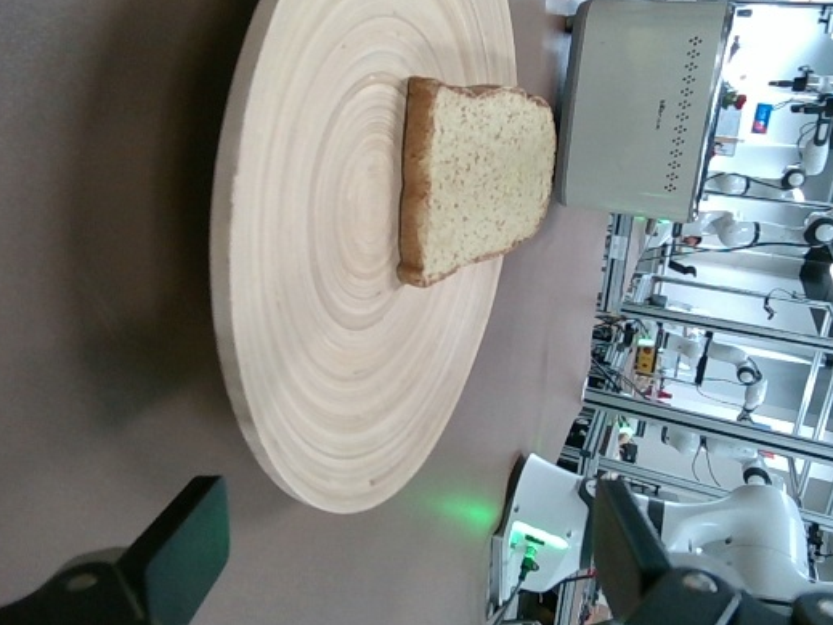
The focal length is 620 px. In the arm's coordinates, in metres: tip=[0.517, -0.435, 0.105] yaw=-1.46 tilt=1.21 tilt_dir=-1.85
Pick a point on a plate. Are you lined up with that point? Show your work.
Plate: at (325, 323)
Spot straight below the gripper: (98, 418)
Error right in the picture ~ 0.107 m
Error up in the picture ~ -0.017 m (measured in the arm's xy plane; from this camera angle, the point appears above the landing spot)
Picture right, in the arm's axes = (cos(yaw), sin(yaw)) = (cos(-1.46), sin(-1.46)) = (0.111, -0.994)
Picture up, in the arm's axes = (-sin(yaw), cos(yaw)) = (0.994, 0.111)
Move = error right * picture right + error up * picture up = 0.107 * (0.111, -0.994) + (-0.017) * (0.994, 0.111) = (-0.005, -0.108) m
Goal = tip + move = (0.517, -0.435) + (-0.005, -0.108) = (0.512, -0.543) m
Distance to move = sqrt((-0.005)**2 + (-0.108)**2) = 0.108 m
Lined up (within 0.02 m)? 0.108 >= 0.02, so no
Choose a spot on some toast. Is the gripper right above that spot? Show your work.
Toast: at (480, 177)
Spot straight below the gripper: (98, 418)
Error right in the picture ~ 0.243 m
Error up in the picture ~ 0.019 m
Picture right, in the arm's axes = (cos(yaw), sin(yaw)) = (cos(-1.46), sin(-1.46)) = (0.111, -0.994)
Picture up, in the arm's axes = (-sin(yaw), cos(yaw)) = (0.994, 0.111)
Move = error right * picture right + error up * picture up = 0.243 * (0.111, -0.994) + 0.019 * (0.994, 0.111) = (0.046, -0.239) m
Goal = tip + move = (0.517, -0.435) + (0.046, -0.239) = (0.563, -0.674) m
Distance to move = sqrt(0.046**2 + (-0.239)**2) = 0.243 m
Lined up (within 0.02 m)? 0.243 >= 0.02, so no
